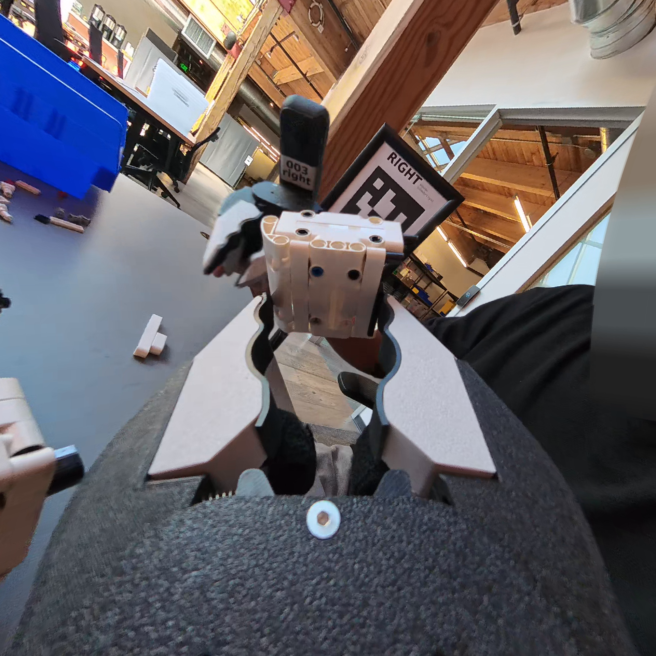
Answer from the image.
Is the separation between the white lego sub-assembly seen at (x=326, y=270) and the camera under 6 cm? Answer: nope
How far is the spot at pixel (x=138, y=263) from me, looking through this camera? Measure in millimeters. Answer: 299
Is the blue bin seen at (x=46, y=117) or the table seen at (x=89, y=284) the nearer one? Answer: table
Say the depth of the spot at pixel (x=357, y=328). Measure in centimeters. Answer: 14.0
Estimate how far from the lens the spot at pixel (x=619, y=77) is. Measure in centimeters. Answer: 152.7
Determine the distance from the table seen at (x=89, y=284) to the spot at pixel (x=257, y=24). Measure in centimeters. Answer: 525.7
